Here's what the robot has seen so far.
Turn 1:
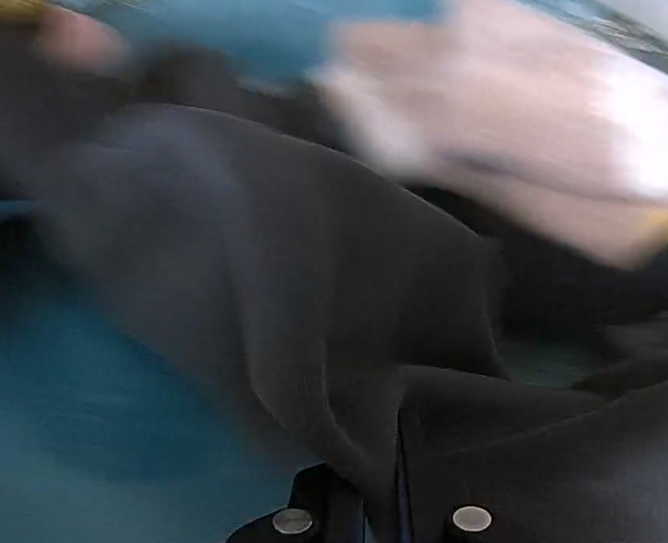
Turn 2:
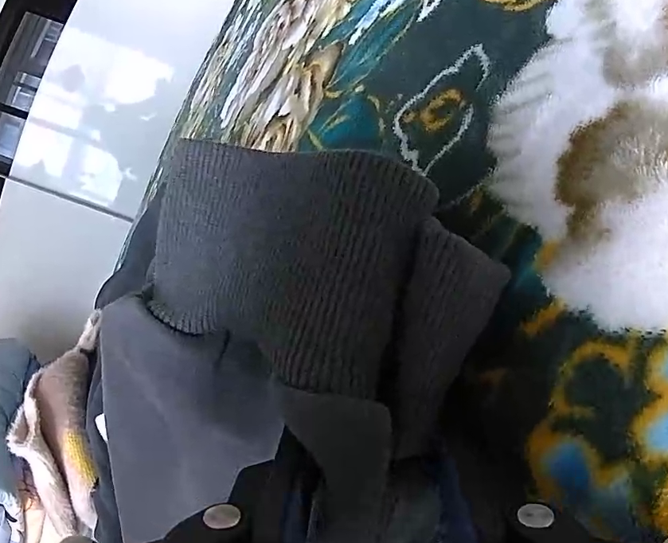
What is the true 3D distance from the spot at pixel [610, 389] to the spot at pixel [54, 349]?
Around 2227 mm
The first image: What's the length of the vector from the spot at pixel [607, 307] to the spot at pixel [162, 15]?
Around 560 mm
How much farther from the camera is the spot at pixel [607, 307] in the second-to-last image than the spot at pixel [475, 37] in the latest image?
64 mm
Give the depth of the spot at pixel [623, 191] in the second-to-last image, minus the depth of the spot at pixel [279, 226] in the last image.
110 mm
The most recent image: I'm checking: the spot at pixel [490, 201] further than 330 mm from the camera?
No
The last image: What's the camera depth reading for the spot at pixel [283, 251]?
Around 102 mm
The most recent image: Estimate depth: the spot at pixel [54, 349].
Around 1877 mm
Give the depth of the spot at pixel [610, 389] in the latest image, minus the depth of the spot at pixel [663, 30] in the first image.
-1142 mm
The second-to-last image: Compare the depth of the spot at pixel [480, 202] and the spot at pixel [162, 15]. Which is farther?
The spot at pixel [162, 15]
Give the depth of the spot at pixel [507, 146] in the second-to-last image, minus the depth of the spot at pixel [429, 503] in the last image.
124 mm
